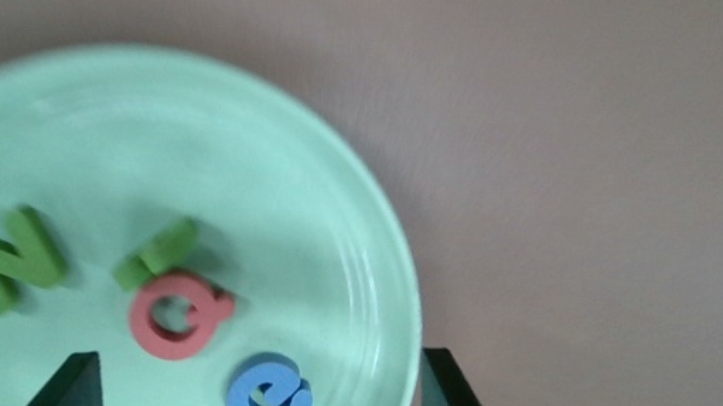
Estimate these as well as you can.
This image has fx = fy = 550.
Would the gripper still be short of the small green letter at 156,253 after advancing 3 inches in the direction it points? No
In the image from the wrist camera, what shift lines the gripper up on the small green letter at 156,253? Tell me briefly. Approximately 1.6 inches to the left and 0.9 inches up.
